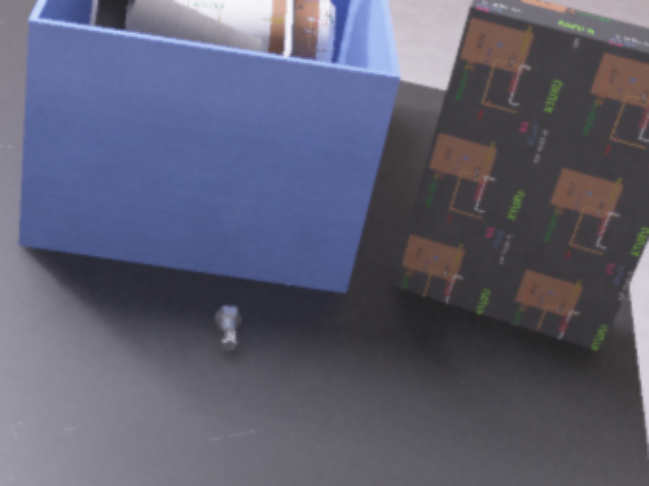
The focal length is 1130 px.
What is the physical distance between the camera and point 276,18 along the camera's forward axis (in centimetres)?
104.8

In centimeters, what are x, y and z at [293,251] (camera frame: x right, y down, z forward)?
(-2.8, 0.8, 100.4)

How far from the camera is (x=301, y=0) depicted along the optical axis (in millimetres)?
1066

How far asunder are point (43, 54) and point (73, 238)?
0.588ft

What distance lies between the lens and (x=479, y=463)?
2.893 feet

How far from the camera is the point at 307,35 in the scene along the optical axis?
1049 mm

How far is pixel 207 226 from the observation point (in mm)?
988

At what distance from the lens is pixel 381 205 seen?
1.169 meters

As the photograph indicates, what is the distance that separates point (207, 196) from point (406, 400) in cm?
24.2

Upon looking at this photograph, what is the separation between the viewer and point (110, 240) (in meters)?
0.994

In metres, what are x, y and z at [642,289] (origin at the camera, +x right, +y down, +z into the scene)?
(0.747, 0.110, 2.732)

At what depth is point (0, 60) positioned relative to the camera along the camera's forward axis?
1.276m

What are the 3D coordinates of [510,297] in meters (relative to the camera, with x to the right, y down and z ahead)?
(0.166, 0.049, 1.027)

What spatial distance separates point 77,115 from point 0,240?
0.503 ft

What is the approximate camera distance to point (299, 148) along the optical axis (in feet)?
3.100
